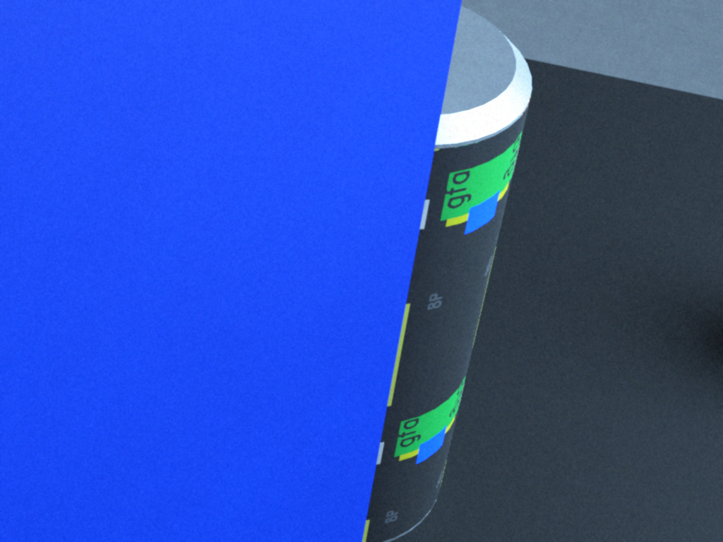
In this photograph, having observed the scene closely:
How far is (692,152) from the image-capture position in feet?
1.706

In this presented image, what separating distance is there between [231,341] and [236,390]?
0.012m

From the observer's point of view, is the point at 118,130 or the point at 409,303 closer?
the point at 118,130

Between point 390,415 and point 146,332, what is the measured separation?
0.141m

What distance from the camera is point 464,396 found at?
420 millimetres

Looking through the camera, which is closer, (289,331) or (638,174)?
(289,331)

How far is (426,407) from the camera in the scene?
1.126 ft

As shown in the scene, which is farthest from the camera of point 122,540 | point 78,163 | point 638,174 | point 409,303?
point 638,174

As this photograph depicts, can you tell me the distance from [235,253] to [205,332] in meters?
0.014

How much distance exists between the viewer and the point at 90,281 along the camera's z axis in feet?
0.621

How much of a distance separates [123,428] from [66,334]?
0.027 m

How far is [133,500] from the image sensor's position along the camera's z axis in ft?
0.745

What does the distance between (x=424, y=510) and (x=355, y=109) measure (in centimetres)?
18.2

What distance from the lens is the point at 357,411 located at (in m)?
0.272

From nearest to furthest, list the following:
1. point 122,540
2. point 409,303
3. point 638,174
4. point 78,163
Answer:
point 78,163, point 122,540, point 409,303, point 638,174

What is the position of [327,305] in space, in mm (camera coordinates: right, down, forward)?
(-6, 6, 241)

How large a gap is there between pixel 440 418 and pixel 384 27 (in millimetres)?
158

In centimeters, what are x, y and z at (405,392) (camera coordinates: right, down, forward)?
(1.0, 2.7, 33.5)

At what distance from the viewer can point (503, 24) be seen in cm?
182.5

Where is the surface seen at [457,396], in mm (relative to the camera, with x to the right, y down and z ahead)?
(23, 30, 355)

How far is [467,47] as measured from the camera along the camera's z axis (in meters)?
0.307

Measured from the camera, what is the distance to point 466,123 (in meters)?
0.290
